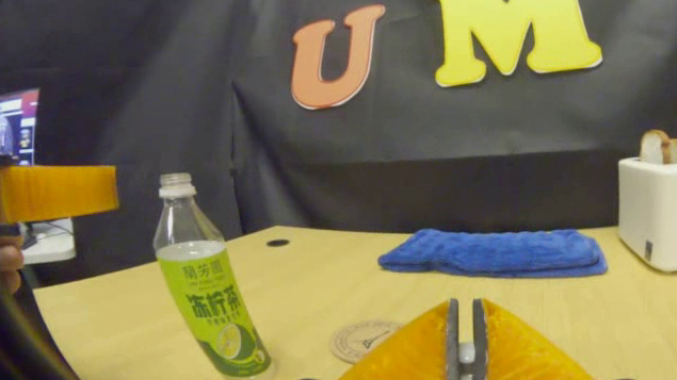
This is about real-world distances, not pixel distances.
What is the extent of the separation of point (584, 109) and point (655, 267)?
35.3 cm

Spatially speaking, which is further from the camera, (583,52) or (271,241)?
(271,241)

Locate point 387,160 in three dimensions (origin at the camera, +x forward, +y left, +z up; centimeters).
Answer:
(76.2, -10.9, 7.5)

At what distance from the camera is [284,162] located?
3.257 feet

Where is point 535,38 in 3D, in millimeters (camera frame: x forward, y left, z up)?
(524, -361, 335)

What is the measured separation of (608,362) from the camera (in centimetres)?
19.1

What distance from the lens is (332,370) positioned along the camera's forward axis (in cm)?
28.7

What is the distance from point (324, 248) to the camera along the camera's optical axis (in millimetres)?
741

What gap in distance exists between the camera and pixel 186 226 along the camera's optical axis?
251 millimetres

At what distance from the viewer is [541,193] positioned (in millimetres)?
575

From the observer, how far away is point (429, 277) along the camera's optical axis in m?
0.504

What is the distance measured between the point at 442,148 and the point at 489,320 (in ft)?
1.982

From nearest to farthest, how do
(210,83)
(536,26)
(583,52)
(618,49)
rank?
(618,49) < (583,52) < (536,26) < (210,83)

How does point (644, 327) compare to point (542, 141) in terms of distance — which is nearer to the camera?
point (644, 327)

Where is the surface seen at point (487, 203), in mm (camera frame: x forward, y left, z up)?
(649, -298, -36)

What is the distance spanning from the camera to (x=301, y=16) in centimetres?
95.9

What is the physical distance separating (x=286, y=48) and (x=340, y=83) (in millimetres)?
303

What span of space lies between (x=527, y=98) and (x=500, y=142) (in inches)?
4.38

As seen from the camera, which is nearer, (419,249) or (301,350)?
(301,350)

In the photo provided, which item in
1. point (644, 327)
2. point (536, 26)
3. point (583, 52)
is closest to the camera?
point (644, 327)

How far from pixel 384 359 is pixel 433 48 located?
0.727m

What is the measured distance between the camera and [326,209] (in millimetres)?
924

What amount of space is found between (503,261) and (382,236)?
349 millimetres
